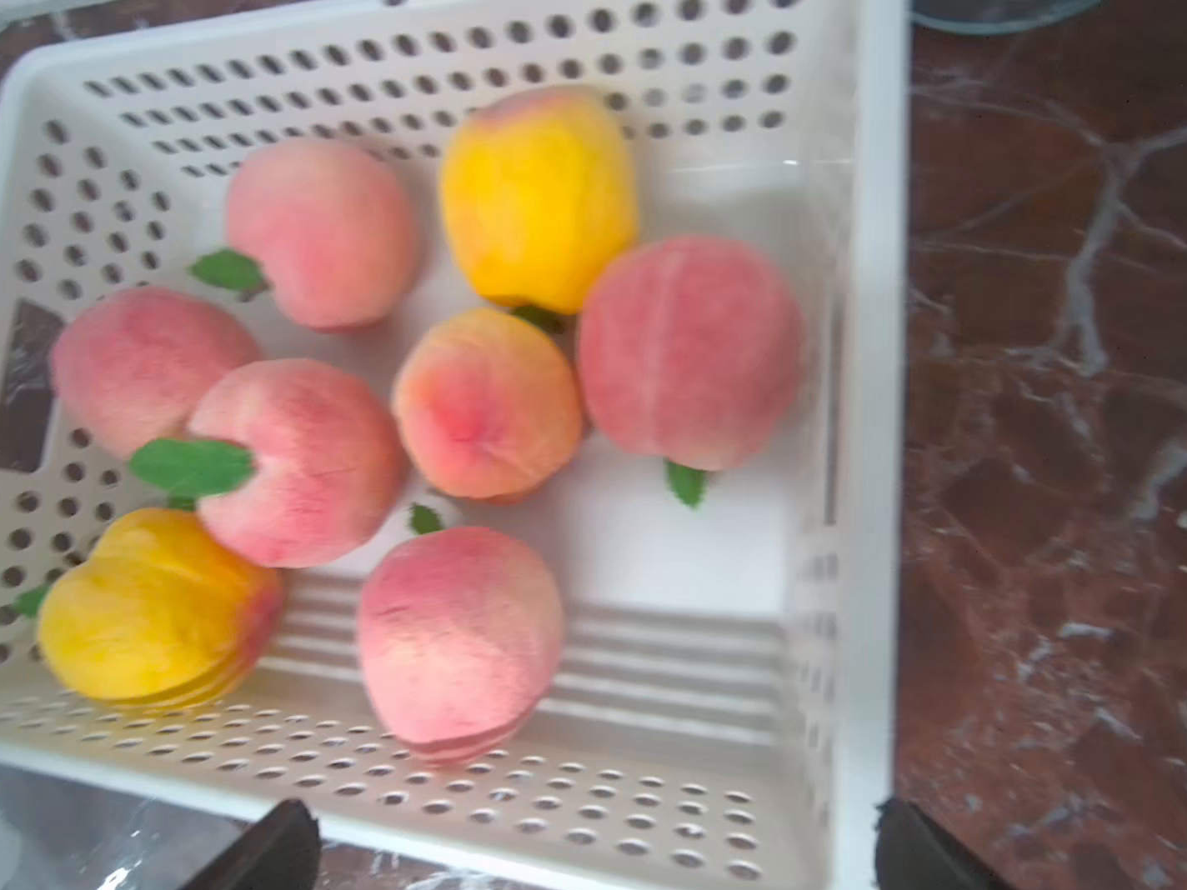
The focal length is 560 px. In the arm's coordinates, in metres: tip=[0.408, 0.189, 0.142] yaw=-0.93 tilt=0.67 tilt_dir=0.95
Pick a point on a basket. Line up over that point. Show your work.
Basket: pixel (689, 782)
Going straight down, the gripper lands at: (671, 700)
Error right in the image ≈ 0.007 m
Error up in the image ≈ -0.025 m
Image right, in the arm's axes = (cos(yaw), sin(yaw)) = (cos(-0.93), sin(-0.93)) = (0.598, -0.802)
Image up, in the arm's axes = (-sin(yaw), cos(yaw)) = (0.802, 0.598)
Move = error right × image right + error up × image up = 0.007 × (0.598, -0.802) + (-0.025) × (0.802, 0.598) = (-0.016, -0.021) m
Target = tip + move = (0.408, 0.189) + (-0.016, -0.021) = (0.392, 0.168) m
Length of the move = √((-0.016)² + (-0.021)²) = 0.026 m
Lined up before moving (within 0.02 m)? 0.026 ≥ 0.02, so no
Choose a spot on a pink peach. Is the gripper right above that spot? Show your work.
Pink peach: pixel (306, 414)
Going straight down, the gripper lands at: (671, 700)
Error right in the image ≈ -0.123 m
Error up in the image ≈ 0.096 m
Image right, in the arm's axes = (cos(yaw), sin(yaw)) = (cos(-0.93), sin(-0.93)) = (0.598, -0.802)
Image up, in the arm's axes = (-sin(yaw), cos(yaw)) = (0.802, 0.598)
Move = error right × image right + error up × image up = -0.123 × (0.598, -0.802) + 0.096 × (0.802, 0.598) = (0.003, 0.156) m
Target = tip + move = (0.408, 0.189) + (0.003, 0.156) = (0.411, 0.345) m
Length of the move = √(0.003² + 0.156²) = 0.156 m
Lined up (within 0.02 m)? 0.156 ≥ 0.02, so no
